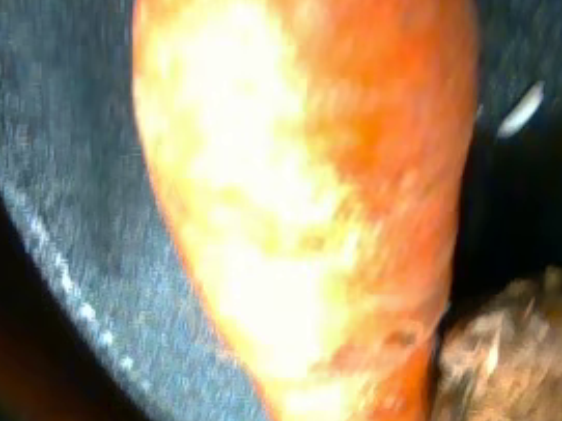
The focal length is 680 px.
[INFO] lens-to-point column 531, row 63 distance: 0.079m
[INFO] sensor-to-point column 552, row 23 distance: 0.076m
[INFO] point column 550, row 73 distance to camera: 0.080m
